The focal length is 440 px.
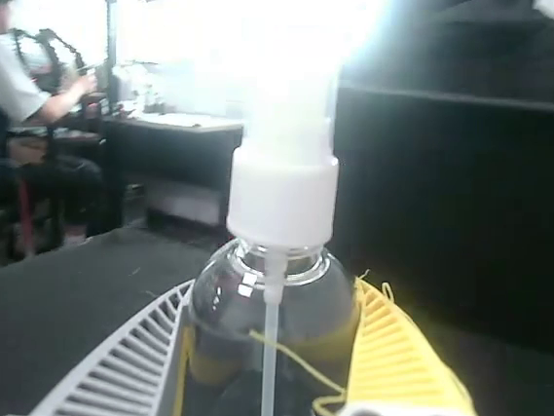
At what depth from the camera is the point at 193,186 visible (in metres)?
2.160

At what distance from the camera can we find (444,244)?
1.637ft

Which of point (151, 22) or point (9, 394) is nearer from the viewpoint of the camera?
point (9, 394)

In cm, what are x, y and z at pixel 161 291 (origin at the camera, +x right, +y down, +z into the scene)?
(-10.6, 7.7, 40.2)

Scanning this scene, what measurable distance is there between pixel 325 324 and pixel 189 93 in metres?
2.536

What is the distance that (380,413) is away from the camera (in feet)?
0.248

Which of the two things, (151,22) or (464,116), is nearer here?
(464,116)

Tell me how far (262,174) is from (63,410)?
5.9 centimetres

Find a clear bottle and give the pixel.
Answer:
(243, 290)

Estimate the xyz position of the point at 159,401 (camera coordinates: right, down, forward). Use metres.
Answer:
(-0.023, 0.037, 0.085)

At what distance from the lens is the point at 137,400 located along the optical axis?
0.084 m

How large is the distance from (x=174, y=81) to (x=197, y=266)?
7.416 feet

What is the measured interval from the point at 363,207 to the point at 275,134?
42.7 cm

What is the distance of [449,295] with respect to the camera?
0.514 m

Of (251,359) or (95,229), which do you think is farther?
(95,229)

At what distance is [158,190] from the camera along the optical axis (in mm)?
2214

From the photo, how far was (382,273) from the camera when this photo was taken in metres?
0.528

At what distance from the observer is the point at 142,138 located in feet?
6.974
